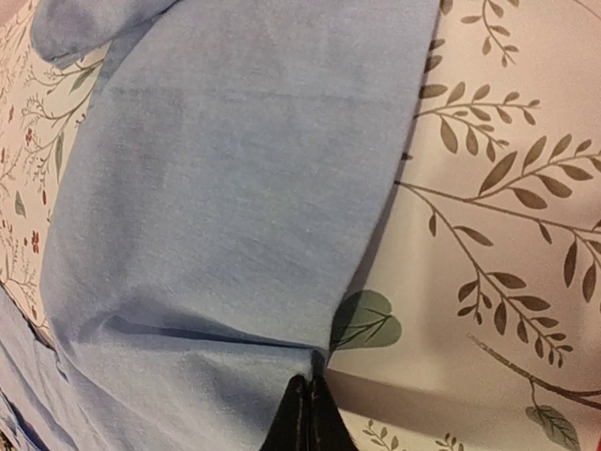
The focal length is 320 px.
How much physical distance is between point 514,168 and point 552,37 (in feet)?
0.146

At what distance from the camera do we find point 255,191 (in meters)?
0.098

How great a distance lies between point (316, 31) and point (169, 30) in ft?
0.208

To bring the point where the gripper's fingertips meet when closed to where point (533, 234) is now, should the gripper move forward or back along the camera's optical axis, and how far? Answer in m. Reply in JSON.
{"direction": "back", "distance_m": 0.023}

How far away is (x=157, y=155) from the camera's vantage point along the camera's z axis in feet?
0.365

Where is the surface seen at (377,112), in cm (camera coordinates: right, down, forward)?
(2.1, -3.1, 8.4)

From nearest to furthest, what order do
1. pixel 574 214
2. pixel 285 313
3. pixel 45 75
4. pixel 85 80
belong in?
pixel 574 214, pixel 285 313, pixel 85 80, pixel 45 75

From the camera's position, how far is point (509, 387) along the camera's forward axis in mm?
72

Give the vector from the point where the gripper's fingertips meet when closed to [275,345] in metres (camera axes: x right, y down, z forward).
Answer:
(-0.010, -0.013, 0.005)

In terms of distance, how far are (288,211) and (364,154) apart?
0.090 feet

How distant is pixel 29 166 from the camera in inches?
6.79

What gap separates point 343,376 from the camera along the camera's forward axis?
9.2 cm

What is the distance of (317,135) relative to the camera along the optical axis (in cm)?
9.1

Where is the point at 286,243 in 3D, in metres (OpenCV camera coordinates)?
(-0.005, 0.006, 0.095)

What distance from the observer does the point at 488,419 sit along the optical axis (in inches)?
2.93

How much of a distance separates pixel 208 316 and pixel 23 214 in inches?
7.82

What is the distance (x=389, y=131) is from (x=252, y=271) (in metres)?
0.058

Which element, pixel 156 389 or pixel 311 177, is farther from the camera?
pixel 156 389

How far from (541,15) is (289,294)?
11.7 cm

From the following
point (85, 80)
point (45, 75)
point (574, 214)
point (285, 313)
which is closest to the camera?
point (574, 214)

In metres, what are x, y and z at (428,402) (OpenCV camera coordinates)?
(0.038, 0.054, 0.082)

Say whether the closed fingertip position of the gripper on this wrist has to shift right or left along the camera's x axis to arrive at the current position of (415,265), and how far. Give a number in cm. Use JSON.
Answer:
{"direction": "right", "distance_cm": 2.9}

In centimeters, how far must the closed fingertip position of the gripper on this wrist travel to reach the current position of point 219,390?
3.4

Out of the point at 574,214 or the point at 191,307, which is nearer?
the point at 574,214

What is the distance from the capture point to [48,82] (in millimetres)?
162

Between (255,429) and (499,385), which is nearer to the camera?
(499,385)

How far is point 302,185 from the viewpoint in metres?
0.093
